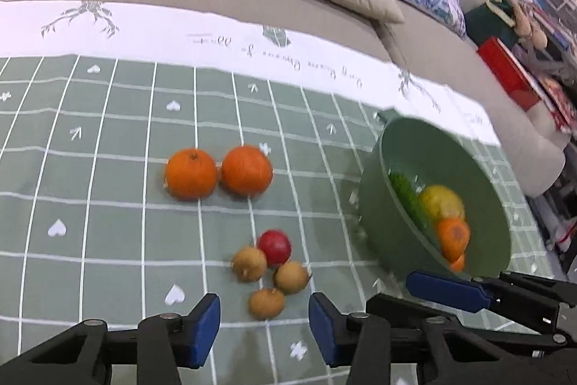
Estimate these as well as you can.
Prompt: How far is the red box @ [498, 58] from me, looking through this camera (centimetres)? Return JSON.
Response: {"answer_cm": 85.5}

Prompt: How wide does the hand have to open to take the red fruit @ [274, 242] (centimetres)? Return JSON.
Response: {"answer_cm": 2.3}

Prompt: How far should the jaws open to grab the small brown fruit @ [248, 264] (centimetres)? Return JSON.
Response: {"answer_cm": 2.7}

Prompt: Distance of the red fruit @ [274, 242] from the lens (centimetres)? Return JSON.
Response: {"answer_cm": 27.5}

